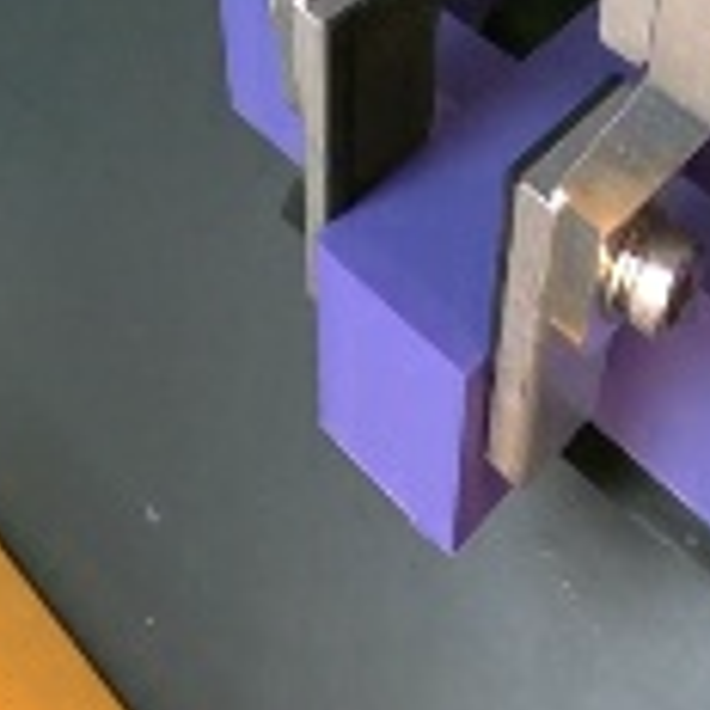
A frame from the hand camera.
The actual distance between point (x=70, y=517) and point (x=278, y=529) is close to 0.078 meters.
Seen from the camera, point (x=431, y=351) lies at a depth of 0.150 meters.
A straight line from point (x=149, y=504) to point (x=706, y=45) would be 0.209 meters long.
